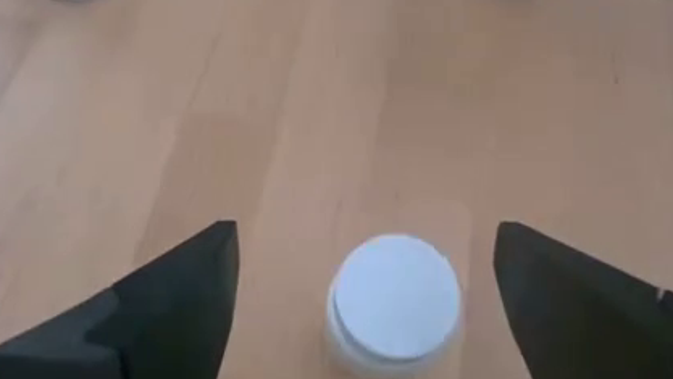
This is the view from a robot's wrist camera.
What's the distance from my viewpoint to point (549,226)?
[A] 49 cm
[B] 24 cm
B
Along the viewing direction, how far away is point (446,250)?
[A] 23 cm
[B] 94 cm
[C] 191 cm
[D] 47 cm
A
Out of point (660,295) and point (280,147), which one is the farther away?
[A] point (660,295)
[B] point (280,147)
B
